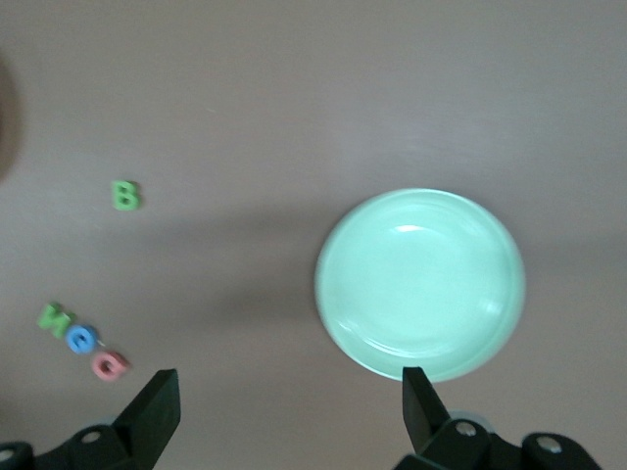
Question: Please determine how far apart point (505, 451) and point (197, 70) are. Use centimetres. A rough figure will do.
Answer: 41

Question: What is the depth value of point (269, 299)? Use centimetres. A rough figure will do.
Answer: 41

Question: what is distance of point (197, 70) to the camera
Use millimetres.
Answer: 388

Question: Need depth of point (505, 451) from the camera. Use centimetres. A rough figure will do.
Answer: 10

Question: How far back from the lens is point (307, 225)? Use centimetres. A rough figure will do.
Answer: 40

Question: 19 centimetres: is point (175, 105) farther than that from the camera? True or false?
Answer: true

